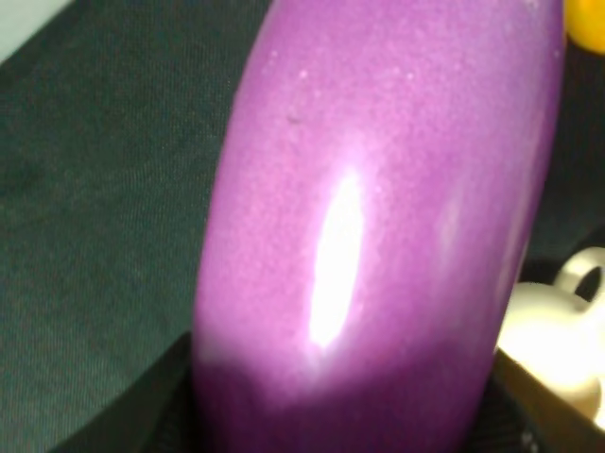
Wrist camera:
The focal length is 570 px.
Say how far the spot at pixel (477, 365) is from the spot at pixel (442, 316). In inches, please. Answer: ~0.4 inches.
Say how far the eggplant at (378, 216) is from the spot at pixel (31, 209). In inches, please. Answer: ~11.4 inches.
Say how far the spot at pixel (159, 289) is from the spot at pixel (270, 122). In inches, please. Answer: ~10.1 inches.
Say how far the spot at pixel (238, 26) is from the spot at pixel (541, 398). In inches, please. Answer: ~9.9 inches.
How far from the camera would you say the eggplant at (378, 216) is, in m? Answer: ~0.073 metres.
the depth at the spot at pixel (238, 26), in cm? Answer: ~28.8 centimetres.
